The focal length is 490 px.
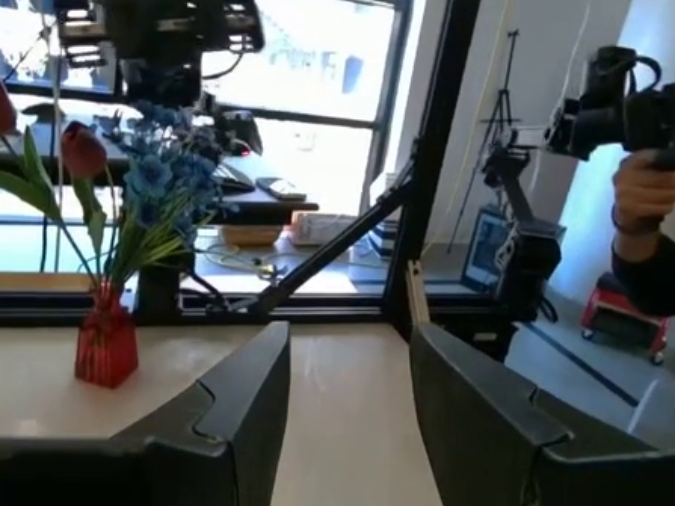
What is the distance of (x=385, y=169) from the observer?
11.889 ft

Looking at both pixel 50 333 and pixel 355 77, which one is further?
pixel 355 77

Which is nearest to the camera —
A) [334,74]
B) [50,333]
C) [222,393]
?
[222,393]

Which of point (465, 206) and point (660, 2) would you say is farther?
point (465, 206)

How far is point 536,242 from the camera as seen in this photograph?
830 millimetres

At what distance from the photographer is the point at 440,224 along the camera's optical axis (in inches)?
148.51

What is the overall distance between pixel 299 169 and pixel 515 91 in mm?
1608

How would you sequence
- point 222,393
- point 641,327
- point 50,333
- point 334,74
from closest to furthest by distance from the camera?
point 222,393 < point 50,333 < point 641,327 < point 334,74

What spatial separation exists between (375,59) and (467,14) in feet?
9.87

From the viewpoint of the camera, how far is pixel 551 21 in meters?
3.24

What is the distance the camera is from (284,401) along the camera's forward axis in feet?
0.30

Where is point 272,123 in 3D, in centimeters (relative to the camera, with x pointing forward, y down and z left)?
(341.9, -91.4, 46.2)

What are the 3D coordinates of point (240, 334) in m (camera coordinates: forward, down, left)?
(0.678, 0.114, 0.136)

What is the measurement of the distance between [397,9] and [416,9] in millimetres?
153

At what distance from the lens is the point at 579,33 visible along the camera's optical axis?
320.5cm

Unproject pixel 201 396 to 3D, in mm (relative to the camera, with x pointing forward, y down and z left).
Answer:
(67, 20, 19)

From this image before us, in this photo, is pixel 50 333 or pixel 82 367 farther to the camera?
pixel 50 333

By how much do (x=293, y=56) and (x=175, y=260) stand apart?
9.744 feet

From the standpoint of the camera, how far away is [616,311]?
106.20 inches

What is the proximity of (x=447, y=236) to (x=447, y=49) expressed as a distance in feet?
10.69

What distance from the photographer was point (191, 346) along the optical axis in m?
0.63

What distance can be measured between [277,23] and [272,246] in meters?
1.49

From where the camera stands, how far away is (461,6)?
0.62 meters
